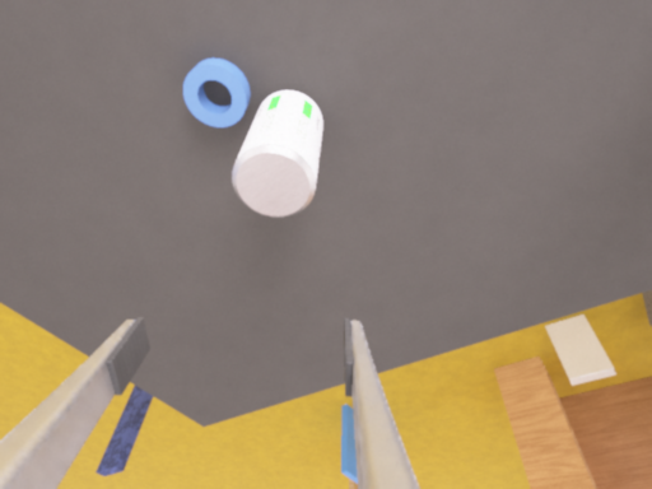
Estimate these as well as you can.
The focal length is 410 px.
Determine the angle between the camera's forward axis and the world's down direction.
about 40 degrees

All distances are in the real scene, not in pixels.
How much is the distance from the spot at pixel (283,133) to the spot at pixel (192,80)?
about 0.12 metres

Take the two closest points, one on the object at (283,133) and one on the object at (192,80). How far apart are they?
about 0.01 metres

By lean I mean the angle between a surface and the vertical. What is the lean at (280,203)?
about 90 degrees

